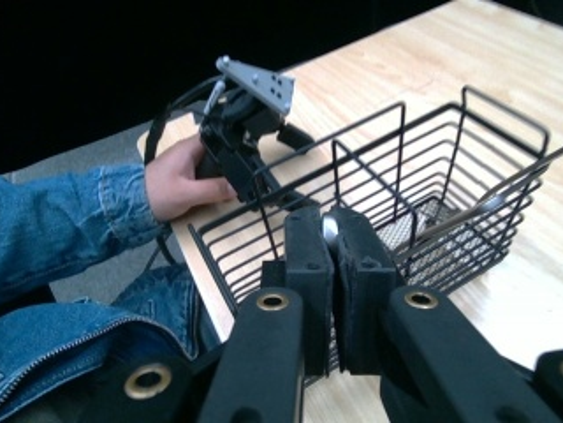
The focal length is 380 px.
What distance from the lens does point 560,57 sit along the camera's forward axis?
0.482 meters

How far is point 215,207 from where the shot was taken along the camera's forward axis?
16.28 inches

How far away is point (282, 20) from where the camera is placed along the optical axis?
4.507ft

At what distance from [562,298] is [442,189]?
139 mm

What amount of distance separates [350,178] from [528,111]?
0.223m

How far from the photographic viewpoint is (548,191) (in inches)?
14.01

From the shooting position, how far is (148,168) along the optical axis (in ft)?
1.239

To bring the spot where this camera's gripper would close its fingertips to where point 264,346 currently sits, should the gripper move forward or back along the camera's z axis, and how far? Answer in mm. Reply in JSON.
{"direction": "back", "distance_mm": 53}

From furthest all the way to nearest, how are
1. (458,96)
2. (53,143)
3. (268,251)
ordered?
(53,143) → (458,96) → (268,251)

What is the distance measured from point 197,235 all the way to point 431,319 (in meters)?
0.172

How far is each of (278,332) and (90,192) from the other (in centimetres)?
34.7

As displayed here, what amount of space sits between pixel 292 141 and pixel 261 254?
5.54 inches

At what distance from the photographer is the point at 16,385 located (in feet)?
0.784

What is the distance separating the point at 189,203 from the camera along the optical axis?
1.212 ft

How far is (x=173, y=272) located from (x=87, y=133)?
114.4cm

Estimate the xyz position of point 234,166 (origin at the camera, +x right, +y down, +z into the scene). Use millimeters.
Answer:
(-41, -40, 340)

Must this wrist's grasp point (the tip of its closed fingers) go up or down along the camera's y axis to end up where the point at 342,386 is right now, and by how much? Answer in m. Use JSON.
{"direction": "down", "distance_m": 0.121}

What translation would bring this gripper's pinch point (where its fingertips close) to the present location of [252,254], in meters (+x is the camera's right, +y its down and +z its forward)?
(-0.039, 0.035, 0.253)

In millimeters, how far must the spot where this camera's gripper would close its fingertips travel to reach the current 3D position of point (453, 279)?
224

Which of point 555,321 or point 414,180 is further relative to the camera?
point 414,180

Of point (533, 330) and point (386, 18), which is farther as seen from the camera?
point (386, 18)

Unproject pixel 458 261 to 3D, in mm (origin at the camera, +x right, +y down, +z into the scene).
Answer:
(145, 41, 309)

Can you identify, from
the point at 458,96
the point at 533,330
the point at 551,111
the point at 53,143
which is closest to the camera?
the point at 533,330

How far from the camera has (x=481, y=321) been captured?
0.290 m

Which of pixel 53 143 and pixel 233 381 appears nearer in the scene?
pixel 233 381

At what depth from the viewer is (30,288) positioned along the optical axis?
1.244ft

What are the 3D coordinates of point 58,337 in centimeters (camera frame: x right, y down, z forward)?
(-16.3, 9.2, 28.3)
